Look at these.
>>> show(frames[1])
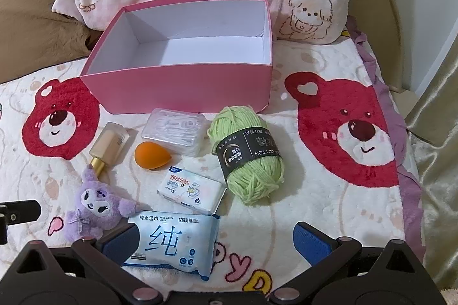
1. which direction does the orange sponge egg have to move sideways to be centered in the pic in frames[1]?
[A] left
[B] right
B
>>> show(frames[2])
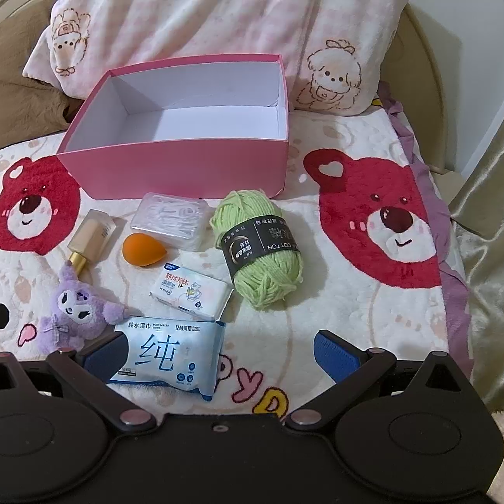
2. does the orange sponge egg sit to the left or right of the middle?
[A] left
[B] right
A
